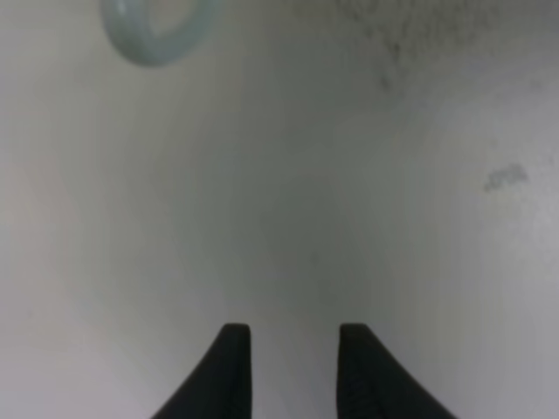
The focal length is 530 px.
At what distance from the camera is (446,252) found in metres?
0.18

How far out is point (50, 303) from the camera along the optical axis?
247 mm

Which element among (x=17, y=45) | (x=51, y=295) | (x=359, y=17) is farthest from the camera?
(x=51, y=295)

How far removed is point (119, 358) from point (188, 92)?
13.5 cm

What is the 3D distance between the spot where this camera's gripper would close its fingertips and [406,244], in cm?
7.4

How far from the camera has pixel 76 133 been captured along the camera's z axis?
204mm

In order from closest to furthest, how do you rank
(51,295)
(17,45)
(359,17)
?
(359,17) → (17,45) → (51,295)

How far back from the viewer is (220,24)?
0.17 metres

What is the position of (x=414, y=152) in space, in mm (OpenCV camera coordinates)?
(42, -19, 169)

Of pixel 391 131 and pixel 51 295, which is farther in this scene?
pixel 51 295

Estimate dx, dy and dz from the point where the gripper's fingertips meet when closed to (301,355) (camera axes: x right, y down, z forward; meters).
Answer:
(0.004, 0.028, 0.094)

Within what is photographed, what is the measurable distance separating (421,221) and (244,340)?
0.299 feet

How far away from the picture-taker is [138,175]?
20.3 cm

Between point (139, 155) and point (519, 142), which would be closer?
point (519, 142)

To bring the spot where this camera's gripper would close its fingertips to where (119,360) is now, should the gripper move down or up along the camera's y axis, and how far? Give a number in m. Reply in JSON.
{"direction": "down", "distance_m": 0.039}

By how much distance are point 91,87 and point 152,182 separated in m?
0.04

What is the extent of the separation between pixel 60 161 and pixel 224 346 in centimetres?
13.9

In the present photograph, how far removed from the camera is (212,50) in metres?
0.17

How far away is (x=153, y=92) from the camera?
0.614 feet

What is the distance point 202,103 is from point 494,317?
126 millimetres

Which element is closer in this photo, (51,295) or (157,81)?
(157,81)

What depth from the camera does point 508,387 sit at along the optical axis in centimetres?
19.7

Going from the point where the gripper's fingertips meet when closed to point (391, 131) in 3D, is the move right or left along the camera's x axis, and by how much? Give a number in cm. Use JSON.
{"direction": "right", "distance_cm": 3.1}

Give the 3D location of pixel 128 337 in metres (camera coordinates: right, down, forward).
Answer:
(-0.070, 0.056, 0.241)

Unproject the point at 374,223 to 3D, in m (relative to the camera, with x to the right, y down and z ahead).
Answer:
(0.031, 0.004, 0.184)

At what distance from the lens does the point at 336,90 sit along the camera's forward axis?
168 mm

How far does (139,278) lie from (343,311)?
3.44 inches
